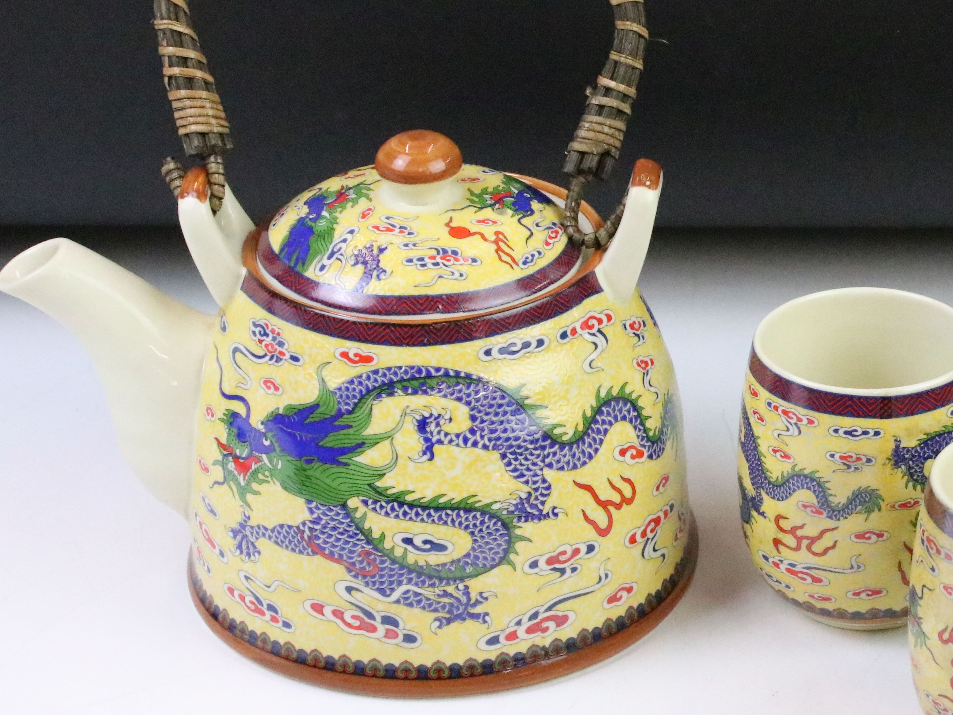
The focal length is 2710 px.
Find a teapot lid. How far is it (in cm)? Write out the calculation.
Pixel: (418, 235)
Edge pixels: (257, 247), (563, 232)
Size in pixels = √((563 - 257)² + (247 - 232)²) = 306 px
True size ≈ 8.0 cm
Depth = focal length × true size / size in pixels = 2710 × 8.0 / 306 = 70.8 cm
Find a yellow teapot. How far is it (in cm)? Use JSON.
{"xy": [402, 373], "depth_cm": 69.9}
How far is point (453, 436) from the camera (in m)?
0.703
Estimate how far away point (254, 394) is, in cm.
71.0
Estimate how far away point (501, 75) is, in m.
0.932
